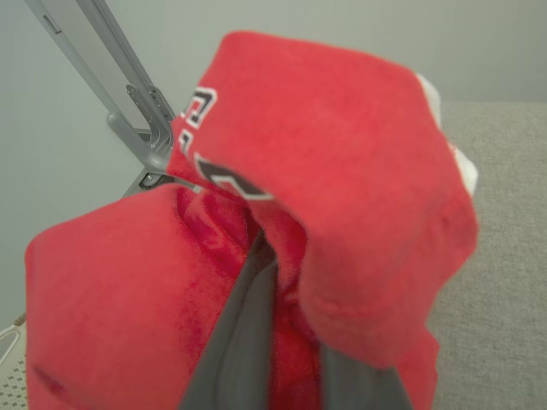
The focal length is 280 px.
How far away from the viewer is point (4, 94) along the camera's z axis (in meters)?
0.436

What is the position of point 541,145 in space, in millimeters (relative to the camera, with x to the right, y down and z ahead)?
(149, -33, 142)

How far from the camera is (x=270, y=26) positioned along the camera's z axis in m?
0.482

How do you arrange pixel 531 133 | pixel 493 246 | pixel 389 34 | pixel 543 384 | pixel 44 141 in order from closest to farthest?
pixel 543 384, pixel 493 246, pixel 531 133, pixel 389 34, pixel 44 141

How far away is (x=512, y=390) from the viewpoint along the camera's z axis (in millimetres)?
98

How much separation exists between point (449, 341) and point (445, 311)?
0.012m

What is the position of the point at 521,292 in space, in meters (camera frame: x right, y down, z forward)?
(0.107, 0.038, 0.112)

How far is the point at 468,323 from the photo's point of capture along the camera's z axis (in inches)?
4.42

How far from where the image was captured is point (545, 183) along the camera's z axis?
0.430 ft

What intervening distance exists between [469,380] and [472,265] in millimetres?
48

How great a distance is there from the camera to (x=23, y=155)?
0.482 meters

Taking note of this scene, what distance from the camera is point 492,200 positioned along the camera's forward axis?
13.3 centimetres

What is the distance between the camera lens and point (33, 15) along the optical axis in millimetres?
443

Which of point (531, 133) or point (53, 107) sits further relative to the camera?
point (53, 107)

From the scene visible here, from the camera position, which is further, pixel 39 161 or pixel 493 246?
pixel 39 161

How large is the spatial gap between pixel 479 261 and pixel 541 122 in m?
0.101

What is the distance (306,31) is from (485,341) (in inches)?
20.23

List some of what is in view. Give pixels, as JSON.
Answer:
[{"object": "crumpled red cloth garment", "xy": [333, 171]}]
